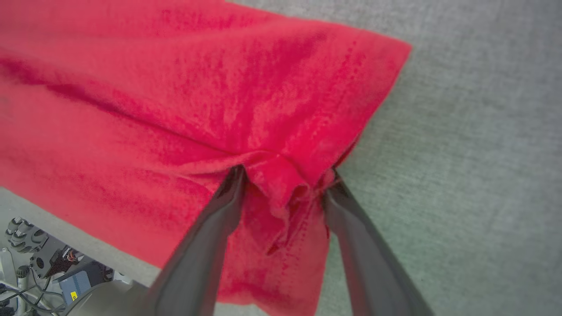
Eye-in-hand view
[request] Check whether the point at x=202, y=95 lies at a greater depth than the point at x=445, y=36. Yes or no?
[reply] yes
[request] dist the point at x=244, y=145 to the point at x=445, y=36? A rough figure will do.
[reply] That's roughly 9 cm.
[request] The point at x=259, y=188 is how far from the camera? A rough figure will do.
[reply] The depth is 10 cm.
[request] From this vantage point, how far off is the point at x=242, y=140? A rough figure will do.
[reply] 10 cm.
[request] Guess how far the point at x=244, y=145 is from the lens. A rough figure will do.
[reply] That's 10 cm.
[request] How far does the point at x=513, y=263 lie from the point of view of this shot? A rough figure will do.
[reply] 8 cm or so.
